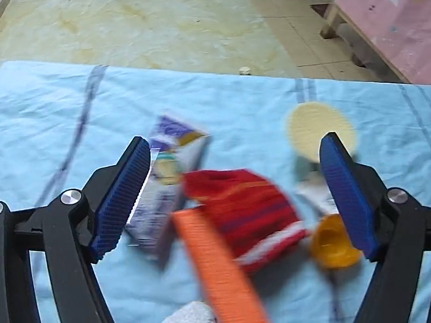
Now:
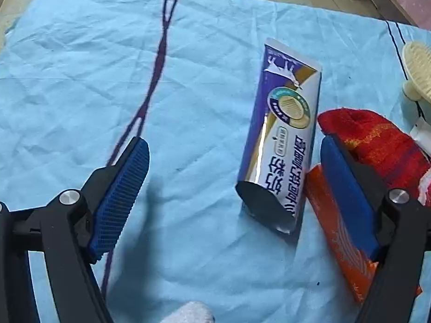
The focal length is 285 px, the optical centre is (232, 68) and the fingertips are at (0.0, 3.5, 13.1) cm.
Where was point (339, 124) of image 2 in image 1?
[193, 184]
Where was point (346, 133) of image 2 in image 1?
[198, 191]
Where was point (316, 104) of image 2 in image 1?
[196, 164]
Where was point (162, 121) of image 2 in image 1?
[78, 173]
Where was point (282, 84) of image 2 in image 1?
[162, 149]
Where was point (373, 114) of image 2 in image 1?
[245, 173]
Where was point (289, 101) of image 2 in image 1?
[162, 163]
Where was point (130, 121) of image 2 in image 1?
[56, 172]
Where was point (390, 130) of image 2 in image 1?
[253, 189]
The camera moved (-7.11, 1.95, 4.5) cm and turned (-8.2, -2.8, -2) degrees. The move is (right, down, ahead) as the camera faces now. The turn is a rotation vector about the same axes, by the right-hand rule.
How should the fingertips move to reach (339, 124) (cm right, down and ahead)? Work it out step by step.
Match in image 1: (193, 184)
Lens distortion: too large to triangulate
Estimated depth ≈ 14.0 cm
Right of the camera ≈ 5.6 cm
Down from the camera ≈ 2.9 cm
From the fingertips = (right, down, depth) − fingertips = (5.6, 2.9, 14.0) − (0.0, 3.5, 13.1) = (5.6, -0.6, 0.9) cm
Would closing now pinch that exact spot? no
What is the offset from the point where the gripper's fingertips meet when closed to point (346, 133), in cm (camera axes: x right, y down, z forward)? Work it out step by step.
Match in image 1: (198, 191)
Lens distortion: too large to triangulate
Estimated depth ≈ 13.6 cm
Right of the camera ≈ 5.9 cm
Down from the camera ≈ 3.4 cm
From the fingertips = (right, down, depth) − fingertips = (5.9, 3.4, 13.6) − (0.0, 3.5, 13.1) = (5.9, -0.1, 0.5) cm
Would closing now pinch that exact spot? no
